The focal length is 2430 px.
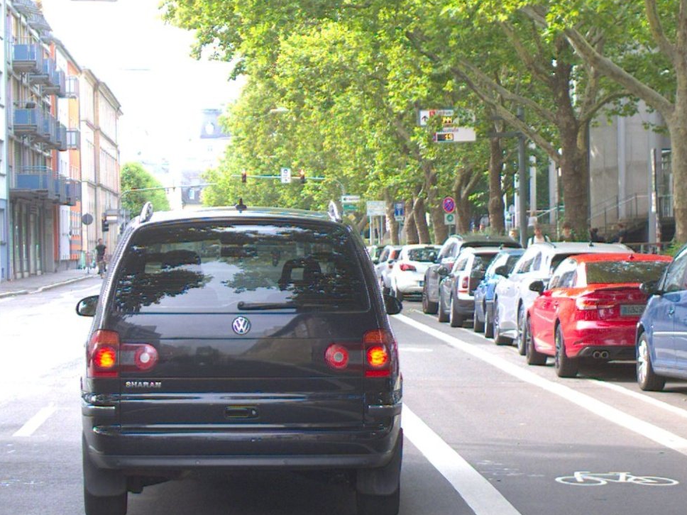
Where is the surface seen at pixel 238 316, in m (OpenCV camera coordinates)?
(-0.53, 0.30, 12.34)

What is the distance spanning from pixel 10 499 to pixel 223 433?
297cm

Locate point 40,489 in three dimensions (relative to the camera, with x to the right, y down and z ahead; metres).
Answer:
(-1.91, 1.45, 15.26)

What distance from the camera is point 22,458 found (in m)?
17.1

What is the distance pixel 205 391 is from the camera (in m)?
12.3

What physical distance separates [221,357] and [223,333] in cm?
16

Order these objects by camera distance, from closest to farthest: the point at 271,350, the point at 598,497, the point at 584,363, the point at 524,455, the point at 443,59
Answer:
the point at 271,350 → the point at 598,497 → the point at 524,455 → the point at 584,363 → the point at 443,59

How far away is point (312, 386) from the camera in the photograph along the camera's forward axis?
40.4 ft

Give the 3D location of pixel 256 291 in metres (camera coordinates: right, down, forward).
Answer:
(-0.44, 0.17, 12.27)

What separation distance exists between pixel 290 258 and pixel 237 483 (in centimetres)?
116

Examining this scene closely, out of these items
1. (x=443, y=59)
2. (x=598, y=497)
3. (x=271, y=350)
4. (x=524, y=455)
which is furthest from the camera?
(x=443, y=59)

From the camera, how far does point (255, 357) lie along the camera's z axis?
12.2 meters

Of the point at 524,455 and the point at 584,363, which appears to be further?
the point at 584,363

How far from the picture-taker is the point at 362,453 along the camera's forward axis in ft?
40.1

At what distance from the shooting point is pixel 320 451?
12237mm

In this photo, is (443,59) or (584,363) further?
(443,59)

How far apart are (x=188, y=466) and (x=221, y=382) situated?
1.52 ft

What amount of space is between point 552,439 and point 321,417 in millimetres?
6903

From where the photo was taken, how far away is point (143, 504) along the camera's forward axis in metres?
13.0

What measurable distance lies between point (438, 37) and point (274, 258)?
55551 mm

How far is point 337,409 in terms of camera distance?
1234 cm

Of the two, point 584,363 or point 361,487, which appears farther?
point 584,363

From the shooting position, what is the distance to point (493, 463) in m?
17.0
